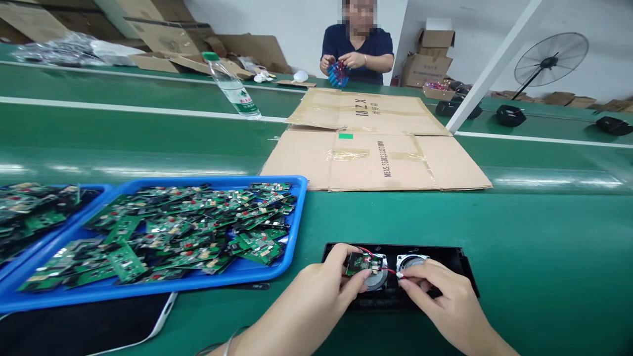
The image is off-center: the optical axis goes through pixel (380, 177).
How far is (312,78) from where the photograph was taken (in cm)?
111.7

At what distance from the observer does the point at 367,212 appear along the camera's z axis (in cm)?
35.4

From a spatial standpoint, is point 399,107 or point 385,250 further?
point 399,107

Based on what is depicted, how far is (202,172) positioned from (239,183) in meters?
0.142

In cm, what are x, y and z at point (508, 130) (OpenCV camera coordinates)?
(71.9, -34.9, 88.0)

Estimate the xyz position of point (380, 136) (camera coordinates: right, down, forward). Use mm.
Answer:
(2, -200, 579)

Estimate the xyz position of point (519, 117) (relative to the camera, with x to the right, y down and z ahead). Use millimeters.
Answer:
(751, -433, 847)

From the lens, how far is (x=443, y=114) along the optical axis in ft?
2.638

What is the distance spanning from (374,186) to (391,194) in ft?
0.176

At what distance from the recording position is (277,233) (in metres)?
0.290

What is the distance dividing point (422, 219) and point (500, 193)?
11.88 inches

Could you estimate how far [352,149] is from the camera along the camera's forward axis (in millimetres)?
510

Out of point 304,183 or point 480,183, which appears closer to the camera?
point 304,183

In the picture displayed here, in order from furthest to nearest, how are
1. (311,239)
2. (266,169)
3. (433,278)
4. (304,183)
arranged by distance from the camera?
(266,169) > (304,183) > (311,239) > (433,278)

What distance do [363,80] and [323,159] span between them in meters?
1.191

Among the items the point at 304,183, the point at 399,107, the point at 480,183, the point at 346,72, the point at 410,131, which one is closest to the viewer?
the point at 304,183

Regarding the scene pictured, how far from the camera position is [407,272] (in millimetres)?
194

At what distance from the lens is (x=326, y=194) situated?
1.246ft

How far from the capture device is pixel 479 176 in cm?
48.6

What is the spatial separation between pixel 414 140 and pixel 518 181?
409 millimetres

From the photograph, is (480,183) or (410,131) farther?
(410,131)

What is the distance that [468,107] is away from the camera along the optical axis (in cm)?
58.1

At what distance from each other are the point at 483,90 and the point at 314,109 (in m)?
0.638
